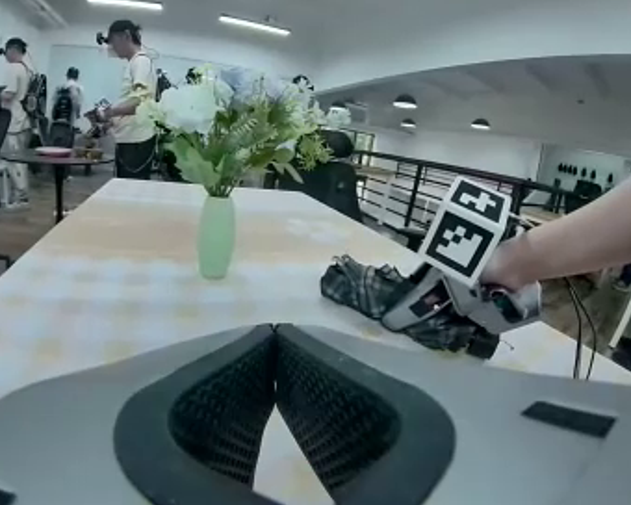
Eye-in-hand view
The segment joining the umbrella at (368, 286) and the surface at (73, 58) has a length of 7.15 meters.
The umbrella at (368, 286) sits 0.39 meters from the camera.
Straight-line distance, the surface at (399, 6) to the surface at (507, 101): 2.69 meters.
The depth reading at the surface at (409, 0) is 3.50 meters.
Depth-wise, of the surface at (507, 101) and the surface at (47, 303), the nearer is the surface at (47, 303).
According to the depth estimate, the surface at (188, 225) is 0.63 meters from the camera.
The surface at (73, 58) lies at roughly 3.60 meters from the camera.
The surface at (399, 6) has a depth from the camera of 3.69 meters.
